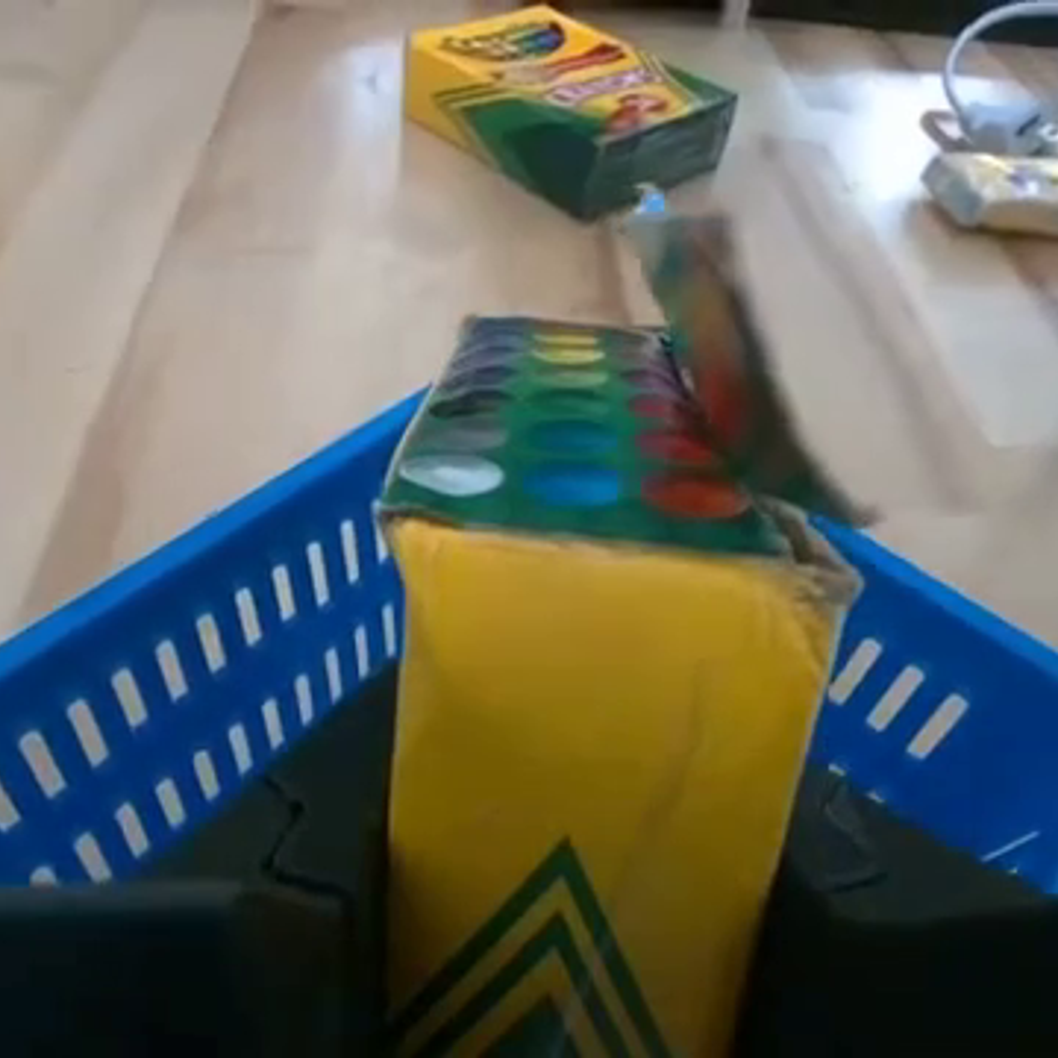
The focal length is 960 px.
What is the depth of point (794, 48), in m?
0.436
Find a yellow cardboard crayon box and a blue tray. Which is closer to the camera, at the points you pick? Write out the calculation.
Yellow cardboard crayon box: at (624, 592), depth: about 5.5 cm
Blue tray: at (63, 759), depth: about 12.7 cm
Comparison: 5.5 < 12.7
Closer: yellow cardboard crayon box
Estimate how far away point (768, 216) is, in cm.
32.8
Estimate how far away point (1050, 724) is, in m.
0.135
